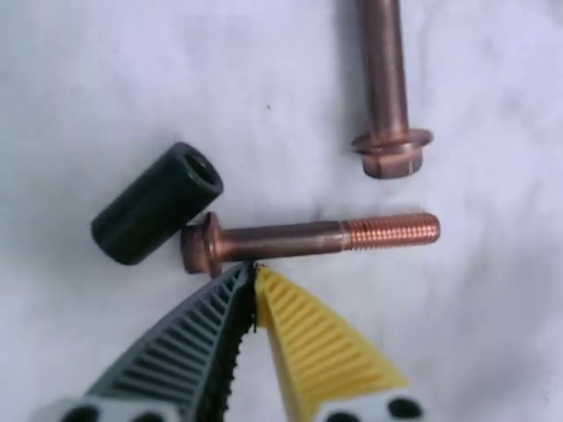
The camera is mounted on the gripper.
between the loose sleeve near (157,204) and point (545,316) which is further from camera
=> Measured from the camera, the farther of the loose sleeve near (157,204) and point (545,316) is point (545,316).
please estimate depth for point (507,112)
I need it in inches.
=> In camera coordinates, point (507,112) has a depth of 4.4 in.
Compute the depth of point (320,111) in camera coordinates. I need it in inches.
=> Point (320,111) has a depth from the camera of 4.4 in.
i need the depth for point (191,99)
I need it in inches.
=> The distance from the camera to point (191,99) is 4.3 in.
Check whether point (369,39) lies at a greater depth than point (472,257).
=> no
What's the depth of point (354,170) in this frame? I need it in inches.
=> The estimated depth of point (354,170) from the camera is 4.7 in.
